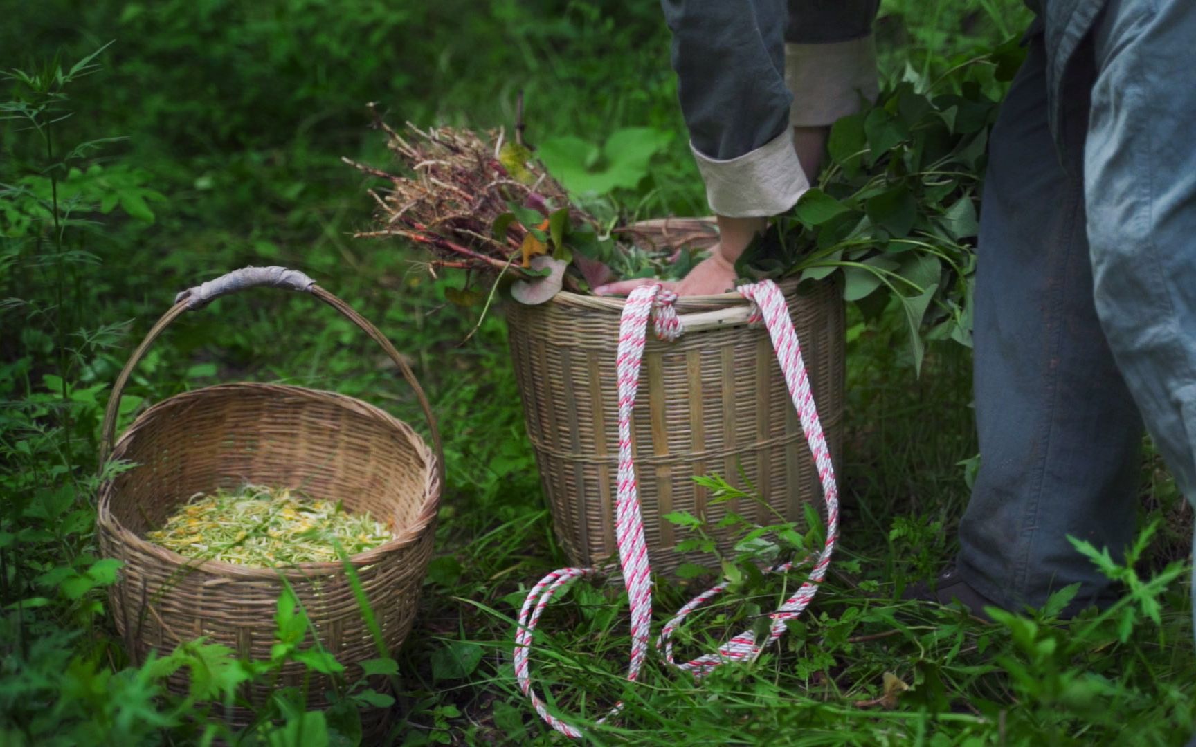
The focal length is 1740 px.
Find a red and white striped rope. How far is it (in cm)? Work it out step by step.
Pixel: (632, 517)
Edge pixels: (579, 735), (765, 280)
Span in pixels = sqrt((765 - 579)^2 + (735 - 280)^2) = 492 px
Real span: about 53.9 cm
Distance from the camera = focal length * real span / span in pixels = 1740 * 53.9 / 492 = 190.6 cm
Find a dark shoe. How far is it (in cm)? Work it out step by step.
Pixel: (951, 594)
Edge pixels: (909, 584), (999, 606)
Span in pixels = sqrt((999 - 909)^2 + (606 - 584)^2) = 93 px
Real span: about 10.3 cm
Distance from the camera = focal length * real span / span in pixels = 1740 * 10.3 / 93 = 192.7 cm
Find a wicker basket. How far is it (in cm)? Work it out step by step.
Pixel: (269, 458)
Edge pixels: (237, 723), (302, 275)
Span in pixels = sqrt((302 - 237)^2 + (723 - 275)^2) = 453 px
Real span: about 51.6 cm
Distance from the camera = focal length * real span / span in pixels = 1740 * 51.6 / 453 = 198.2 cm
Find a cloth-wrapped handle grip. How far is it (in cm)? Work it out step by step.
Pixel: (244, 282)
Edge pixels: (175, 297), (305, 274)
Span in pixels = sqrt((305 - 175)^2 + (297 - 274)^2) = 132 px
Real span: about 14.1 cm
Distance from the camera = focal length * real span / span in pixels = 1740 * 14.1 / 132 = 185.9 cm
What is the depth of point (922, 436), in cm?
224.0
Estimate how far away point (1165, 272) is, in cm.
156.0
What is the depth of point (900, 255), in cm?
196.0
